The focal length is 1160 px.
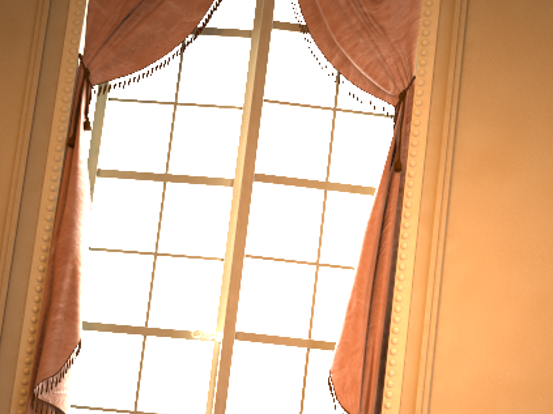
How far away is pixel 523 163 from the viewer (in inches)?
161

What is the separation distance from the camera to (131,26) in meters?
4.64

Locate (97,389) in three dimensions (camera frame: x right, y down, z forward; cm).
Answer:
(-70, 72, 455)

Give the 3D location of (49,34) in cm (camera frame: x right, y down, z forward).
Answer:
(-86, -65, 465)

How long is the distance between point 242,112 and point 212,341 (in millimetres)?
924

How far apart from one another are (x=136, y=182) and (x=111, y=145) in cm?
19

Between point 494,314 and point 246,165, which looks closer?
point 494,314

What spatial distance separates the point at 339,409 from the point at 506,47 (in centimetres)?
147

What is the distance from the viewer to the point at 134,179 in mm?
4735

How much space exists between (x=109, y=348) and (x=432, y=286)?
4.37ft

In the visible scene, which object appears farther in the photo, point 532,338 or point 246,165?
point 246,165

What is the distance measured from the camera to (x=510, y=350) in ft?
12.9

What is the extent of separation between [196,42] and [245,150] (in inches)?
20.2

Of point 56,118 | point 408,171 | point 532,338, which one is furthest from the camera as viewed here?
point 56,118

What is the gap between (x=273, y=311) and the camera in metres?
4.42

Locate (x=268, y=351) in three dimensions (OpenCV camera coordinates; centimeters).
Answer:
(-3, 55, 438)

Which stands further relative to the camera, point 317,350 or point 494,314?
point 317,350

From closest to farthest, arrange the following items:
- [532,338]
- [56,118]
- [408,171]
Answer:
1. [532,338]
2. [408,171]
3. [56,118]

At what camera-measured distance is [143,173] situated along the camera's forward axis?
474cm

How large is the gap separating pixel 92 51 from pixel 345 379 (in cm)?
163

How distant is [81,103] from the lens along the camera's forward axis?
455 centimetres

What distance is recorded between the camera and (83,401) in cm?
455

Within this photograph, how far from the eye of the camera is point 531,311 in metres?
3.92
